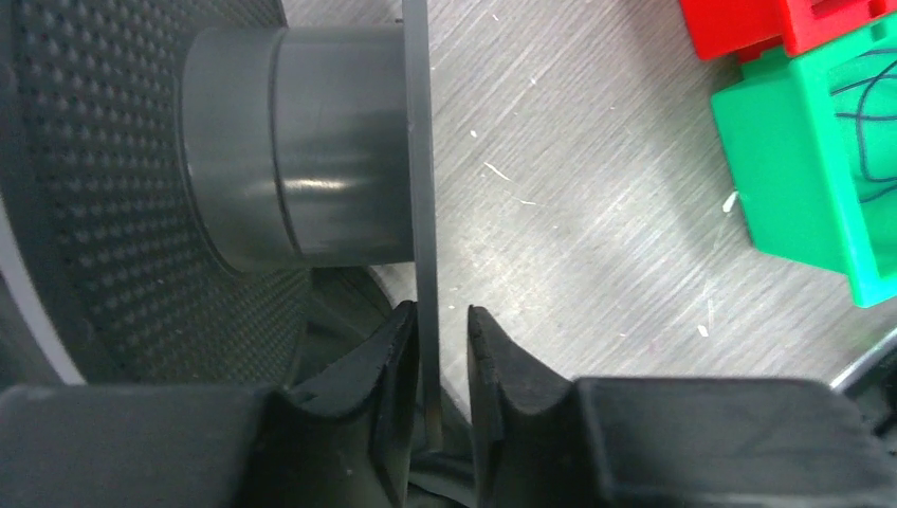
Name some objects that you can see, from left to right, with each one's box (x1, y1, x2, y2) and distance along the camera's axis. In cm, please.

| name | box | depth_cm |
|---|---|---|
| black cable | [408, 452, 476, 508] | 25.0 |
| green plastic bin | [712, 15, 897, 307] | 19.8 |

